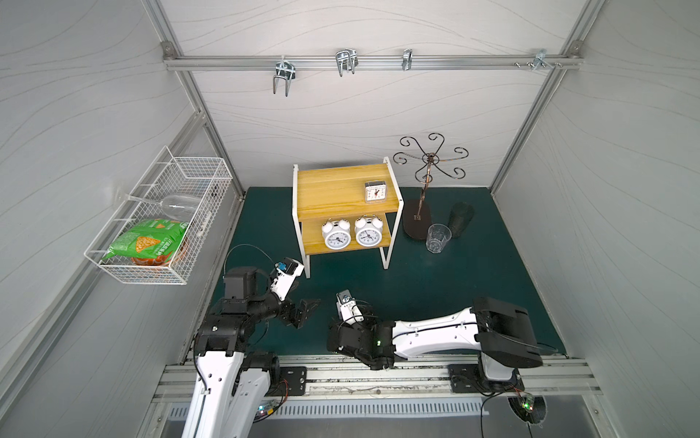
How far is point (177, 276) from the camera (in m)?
0.576
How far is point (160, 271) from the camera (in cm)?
56.1
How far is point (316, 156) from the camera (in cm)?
113.7
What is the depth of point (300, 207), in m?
0.735
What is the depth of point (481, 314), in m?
0.456
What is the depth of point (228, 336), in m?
0.471
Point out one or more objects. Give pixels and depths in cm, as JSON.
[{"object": "copper wire cup stand", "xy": [417, 212], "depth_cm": 109.2}, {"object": "dark tinted glass", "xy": [461, 214], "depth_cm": 98.5}, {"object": "green snack bag", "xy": [147, 242], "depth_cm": 54.8}, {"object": "clear drinking glass", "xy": [437, 234], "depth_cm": 103.7}, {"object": "white wire basket", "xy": [158, 230], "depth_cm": 58.8}]
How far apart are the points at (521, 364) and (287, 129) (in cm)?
98.6
